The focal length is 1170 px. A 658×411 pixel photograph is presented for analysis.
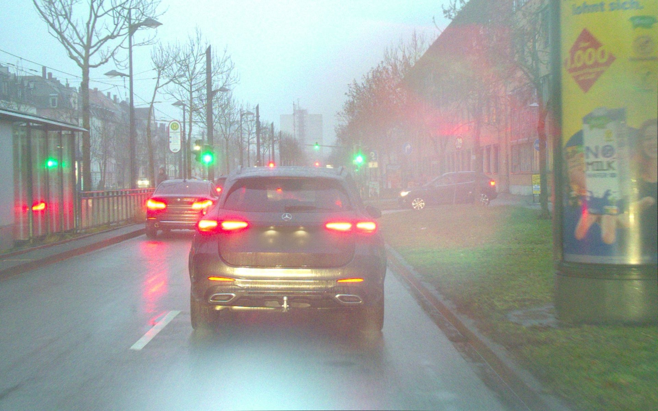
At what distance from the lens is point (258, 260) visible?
1030cm

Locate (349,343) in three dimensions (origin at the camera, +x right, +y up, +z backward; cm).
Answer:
(19, -123, -1024)

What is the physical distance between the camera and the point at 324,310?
10.3m

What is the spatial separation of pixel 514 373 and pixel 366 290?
1.84 metres

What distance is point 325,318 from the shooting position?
10.3 metres

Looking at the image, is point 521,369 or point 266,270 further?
point 266,270

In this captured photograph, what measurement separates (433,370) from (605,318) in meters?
1.83

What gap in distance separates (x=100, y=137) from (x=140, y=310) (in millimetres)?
20893

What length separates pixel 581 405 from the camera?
709 cm

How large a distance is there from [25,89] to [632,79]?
2359 inches

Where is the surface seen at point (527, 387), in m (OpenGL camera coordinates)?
(1.38, -1.28, -8.09)

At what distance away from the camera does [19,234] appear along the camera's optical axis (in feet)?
67.7

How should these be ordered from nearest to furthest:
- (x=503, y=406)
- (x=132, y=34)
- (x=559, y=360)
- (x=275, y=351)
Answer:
(x=503, y=406), (x=559, y=360), (x=275, y=351), (x=132, y=34)

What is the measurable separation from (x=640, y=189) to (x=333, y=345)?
313cm

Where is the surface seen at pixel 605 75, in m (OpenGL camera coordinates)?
(2.56, 1.15, -10.79)

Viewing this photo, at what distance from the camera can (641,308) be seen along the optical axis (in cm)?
1068

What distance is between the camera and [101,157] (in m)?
30.4

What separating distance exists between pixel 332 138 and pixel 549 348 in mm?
2606

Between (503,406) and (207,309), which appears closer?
(503,406)

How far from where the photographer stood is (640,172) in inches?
419

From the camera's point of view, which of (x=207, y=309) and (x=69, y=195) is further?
(x=69, y=195)

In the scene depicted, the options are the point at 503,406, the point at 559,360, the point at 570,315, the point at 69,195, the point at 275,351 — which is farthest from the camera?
the point at 69,195

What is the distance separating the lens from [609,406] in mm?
6990
